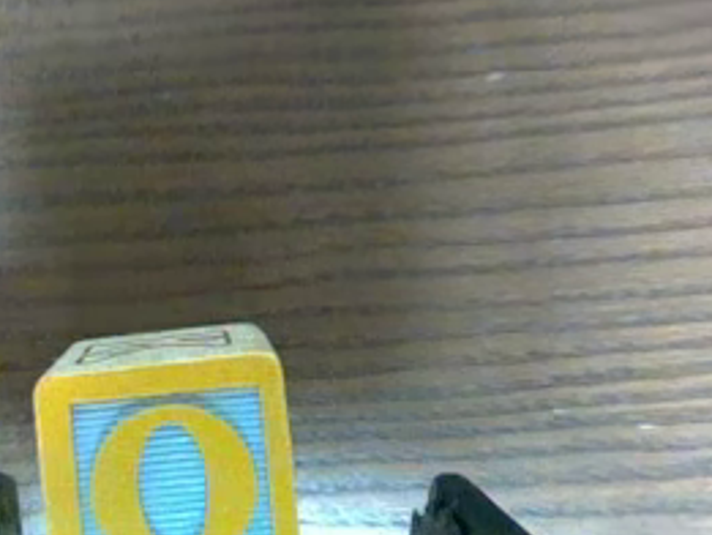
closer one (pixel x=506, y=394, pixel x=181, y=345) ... pixel x=181, y=345
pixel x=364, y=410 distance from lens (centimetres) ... 13.7
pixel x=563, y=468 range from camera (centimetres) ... 14.3
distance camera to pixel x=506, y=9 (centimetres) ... 13.8
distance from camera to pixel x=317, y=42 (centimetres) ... 13.3
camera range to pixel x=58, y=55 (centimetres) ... 12.6
